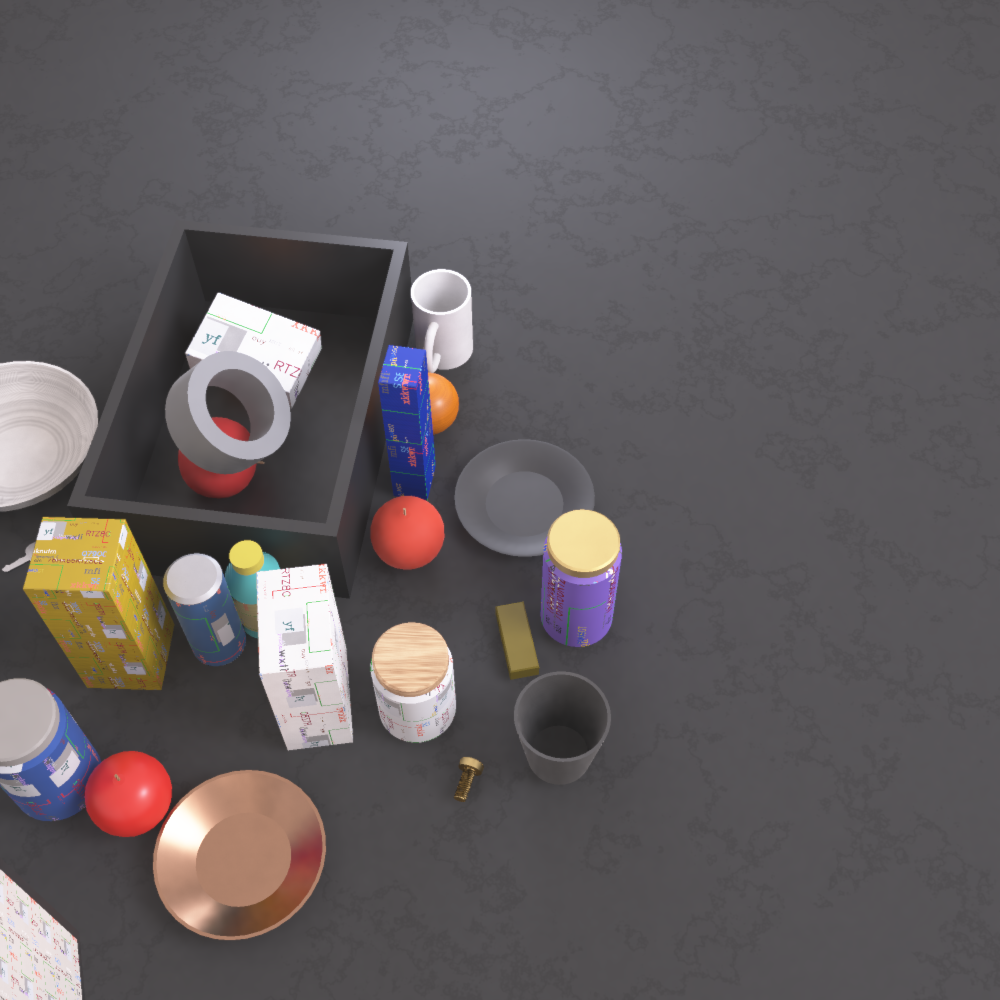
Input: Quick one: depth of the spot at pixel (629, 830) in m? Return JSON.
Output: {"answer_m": 1.16}
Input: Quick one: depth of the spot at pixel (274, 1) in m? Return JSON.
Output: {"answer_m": 1.82}
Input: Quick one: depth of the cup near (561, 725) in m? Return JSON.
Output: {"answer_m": 1.21}
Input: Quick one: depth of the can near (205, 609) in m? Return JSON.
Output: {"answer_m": 1.16}
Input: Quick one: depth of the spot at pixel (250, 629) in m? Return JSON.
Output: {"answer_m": 1.26}
